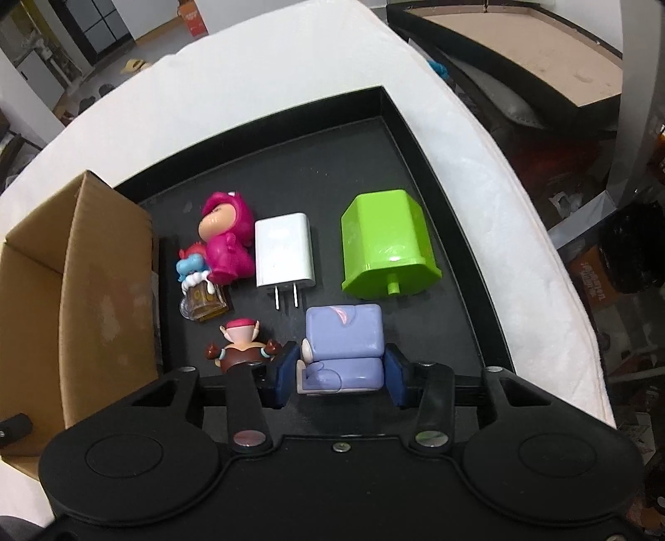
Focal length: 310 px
(1) So how far is the black tray at (410, 154) from the pink doll at (225, 241)?
(a) 13.4 cm
(b) 58.6 cm
(c) 28.0 cm
Solution: (a) 13.4 cm
(2) How far does the brown-dressed doll at (241, 341) sit from the white charger at (284, 250)?
(a) 8.9 cm
(b) 5.9 cm
(c) 2.5 cm
(d) 3.9 cm
Solution: (b) 5.9 cm
(3) What's the depth to the spot at (449, 209)?
(a) 16.5 cm
(b) 10.3 cm
(c) 6.4 cm
(d) 4.0 cm
Solution: (a) 16.5 cm
(4) how far away is the spot at (374, 242) from the spot at (283, 415)
(a) 11.0 cm
(b) 6.8 cm
(c) 18.0 cm
Solution: (a) 11.0 cm
(5) What depth does the camera see the white charger at (284, 250) at?
(a) 9.2 cm
(b) 18.0 cm
Solution: (b) 18.0 cm
